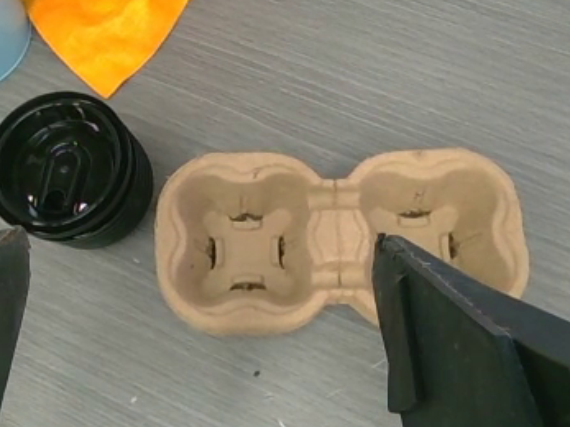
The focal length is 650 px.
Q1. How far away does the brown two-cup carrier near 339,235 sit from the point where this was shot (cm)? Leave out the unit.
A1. 38.3

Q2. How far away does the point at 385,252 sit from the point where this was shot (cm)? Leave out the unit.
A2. 14.5

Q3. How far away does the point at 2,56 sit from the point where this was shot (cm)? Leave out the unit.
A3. 45.9

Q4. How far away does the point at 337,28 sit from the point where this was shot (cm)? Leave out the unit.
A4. 49.8

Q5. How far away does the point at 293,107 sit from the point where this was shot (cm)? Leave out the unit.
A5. 47.7

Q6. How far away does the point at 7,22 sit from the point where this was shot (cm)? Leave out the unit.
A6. 44.5

